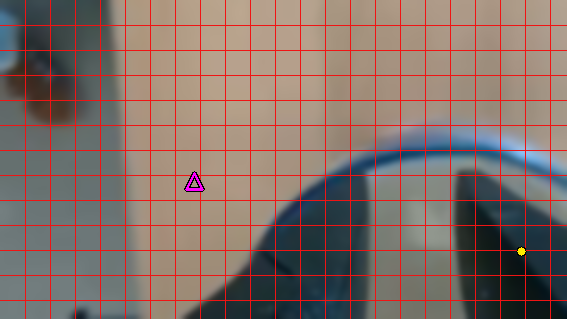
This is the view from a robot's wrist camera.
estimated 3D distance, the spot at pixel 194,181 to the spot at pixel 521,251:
182 millimeters
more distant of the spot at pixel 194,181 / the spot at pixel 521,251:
the spot at pixel 194,181
